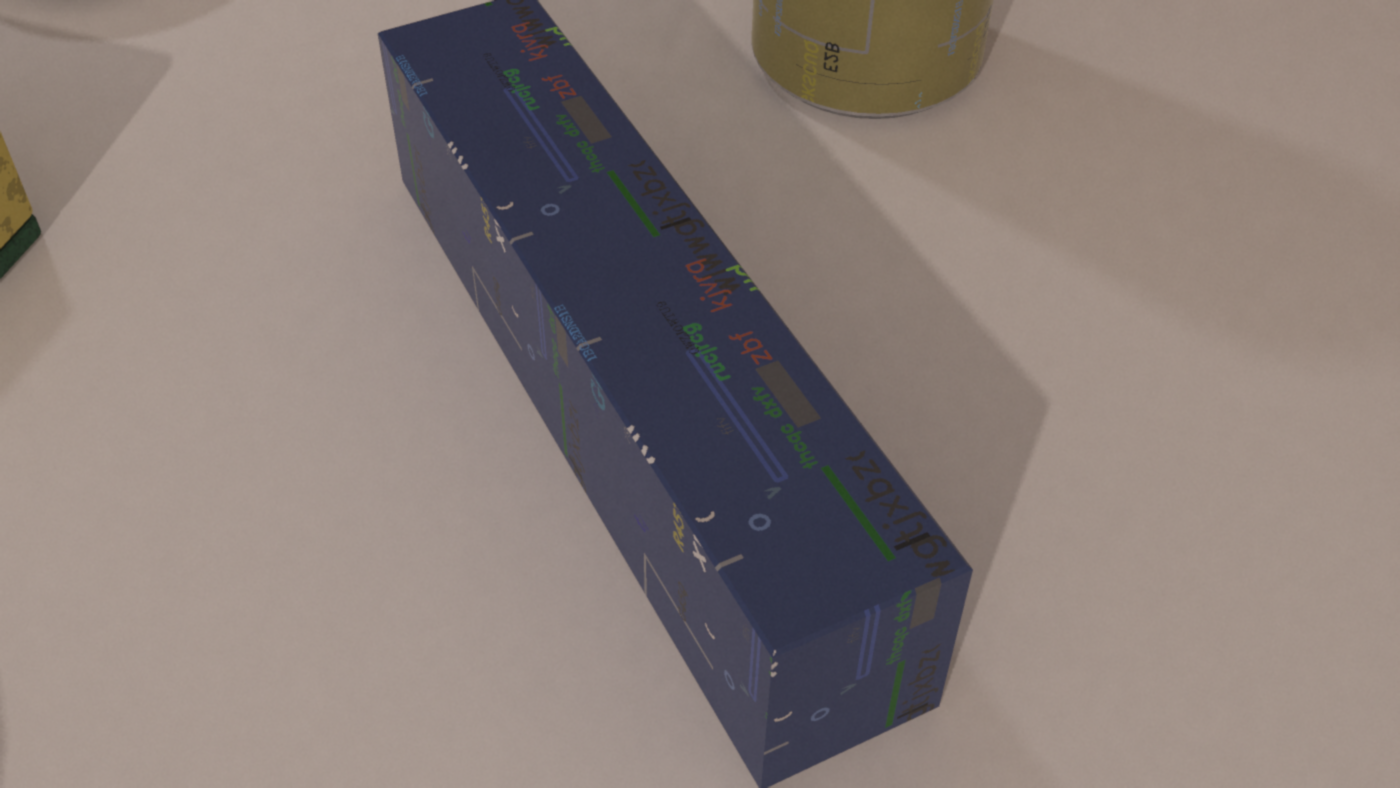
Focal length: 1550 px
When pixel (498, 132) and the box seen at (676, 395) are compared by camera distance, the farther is pixel (498, 132).
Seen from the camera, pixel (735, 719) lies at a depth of 29 centimetres.
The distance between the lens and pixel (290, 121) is 42 centimetres.
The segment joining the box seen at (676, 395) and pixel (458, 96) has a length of 10 centimetres.
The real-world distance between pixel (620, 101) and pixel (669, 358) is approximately 15 centimetres.
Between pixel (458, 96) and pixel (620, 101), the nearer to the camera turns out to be pixel (458, 96).
